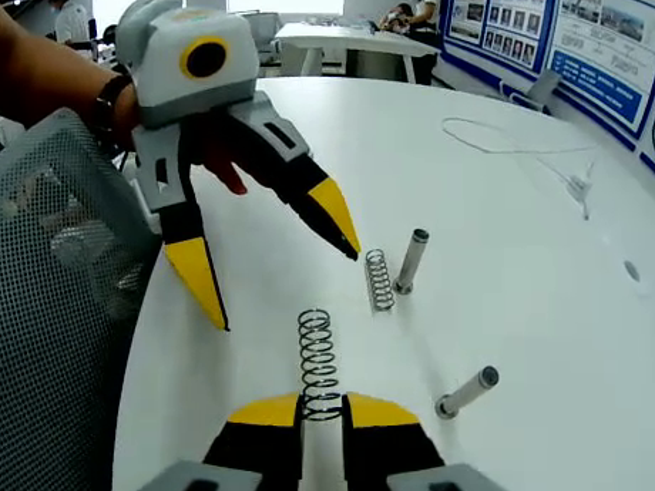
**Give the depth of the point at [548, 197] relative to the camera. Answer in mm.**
roughly 364 mm

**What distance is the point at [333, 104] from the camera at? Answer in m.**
roughly 0.533 m

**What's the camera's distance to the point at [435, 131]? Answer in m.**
roughly 0.478 m

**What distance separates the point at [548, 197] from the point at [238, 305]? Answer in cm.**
roughly 44.7 cm

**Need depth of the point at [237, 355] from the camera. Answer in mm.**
roughly 186 mm

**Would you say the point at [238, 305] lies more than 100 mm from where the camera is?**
yep

